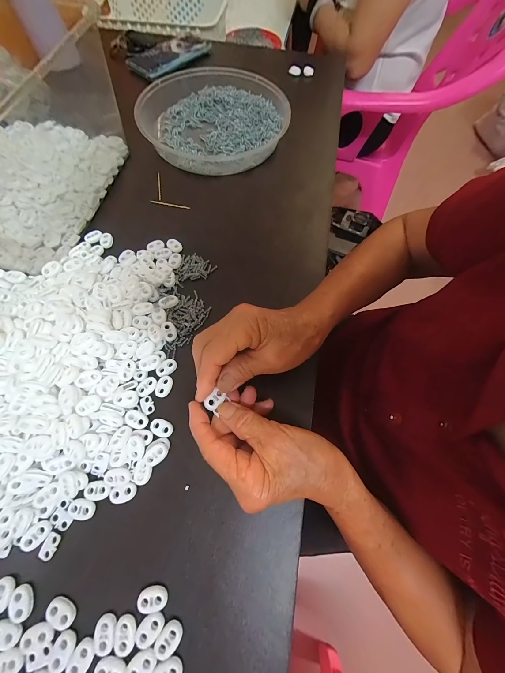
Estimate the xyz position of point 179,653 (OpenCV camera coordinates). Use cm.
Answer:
(-5.5, 23.8, 18.9)

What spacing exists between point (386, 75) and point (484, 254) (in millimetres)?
952

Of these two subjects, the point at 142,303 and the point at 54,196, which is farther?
the point at 54,196

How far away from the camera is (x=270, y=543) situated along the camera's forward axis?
0.716 ft

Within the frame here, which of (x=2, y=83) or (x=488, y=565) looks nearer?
(x=488, y=565)

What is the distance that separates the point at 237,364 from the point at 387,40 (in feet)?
3.446

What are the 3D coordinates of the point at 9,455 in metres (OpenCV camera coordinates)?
(-0.209, 0.102, 0.217)

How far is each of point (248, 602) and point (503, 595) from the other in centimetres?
17.5

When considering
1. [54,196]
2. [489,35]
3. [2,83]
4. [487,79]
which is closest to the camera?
[54,196]

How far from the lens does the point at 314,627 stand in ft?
2.567

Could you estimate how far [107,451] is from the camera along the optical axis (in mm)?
232

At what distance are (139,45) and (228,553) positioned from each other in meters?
0.859

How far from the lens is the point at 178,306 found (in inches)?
11.69

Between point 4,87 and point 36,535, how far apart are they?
61.7 cm

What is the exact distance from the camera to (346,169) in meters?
0.949

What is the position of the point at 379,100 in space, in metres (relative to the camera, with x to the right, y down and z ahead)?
(0.347, -0.647, 0.689)

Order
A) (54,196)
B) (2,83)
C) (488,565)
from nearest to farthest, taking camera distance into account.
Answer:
(488,565)
(54,196)
(2,83)

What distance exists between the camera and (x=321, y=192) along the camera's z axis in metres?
0.382

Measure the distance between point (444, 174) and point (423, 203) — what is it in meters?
0.159

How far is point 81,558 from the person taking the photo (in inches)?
8.18

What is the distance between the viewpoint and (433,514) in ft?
0.668

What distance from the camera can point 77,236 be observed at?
0.330 m
